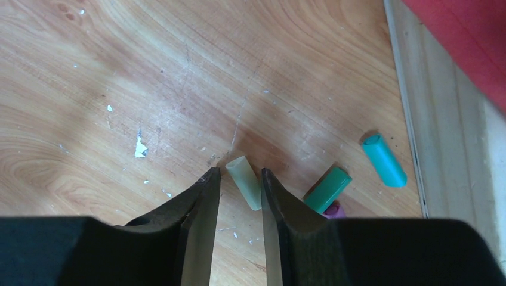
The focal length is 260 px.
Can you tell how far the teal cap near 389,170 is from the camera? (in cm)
Close to 13.9 cm.

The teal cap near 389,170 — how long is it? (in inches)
It measures roughly 1.3 in.

